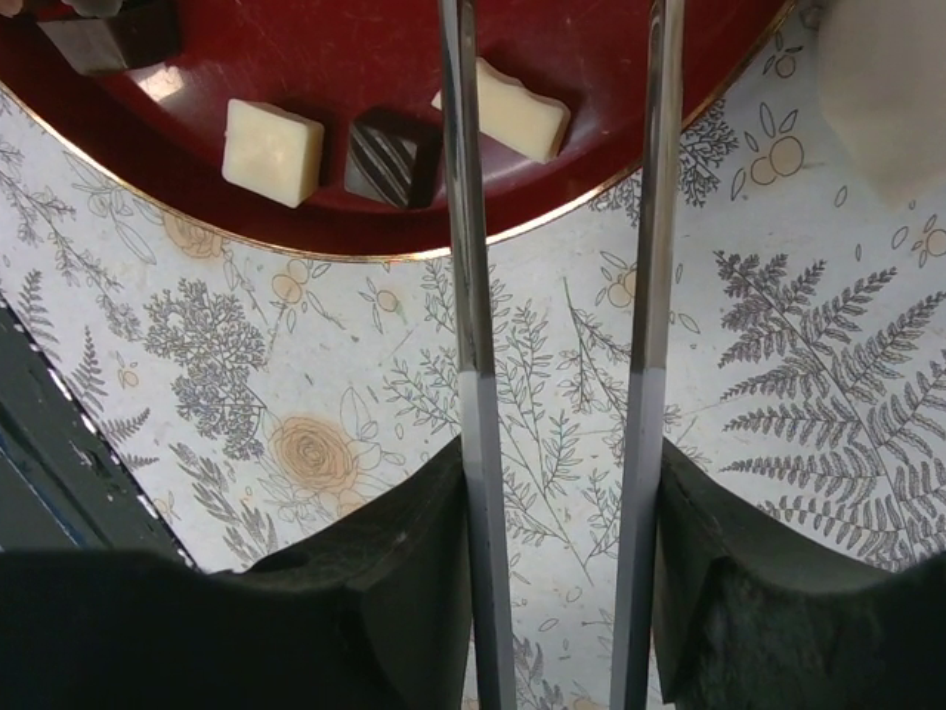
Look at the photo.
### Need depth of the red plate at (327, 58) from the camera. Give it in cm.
I'd estimate 19.9 centimetres.

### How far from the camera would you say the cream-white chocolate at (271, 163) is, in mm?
About 201 millimetres from the camera.

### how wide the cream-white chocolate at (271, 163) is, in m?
Around 0.029 metres, I'd say.

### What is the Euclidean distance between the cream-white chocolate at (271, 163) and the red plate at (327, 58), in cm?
approx 3.7 centimetres

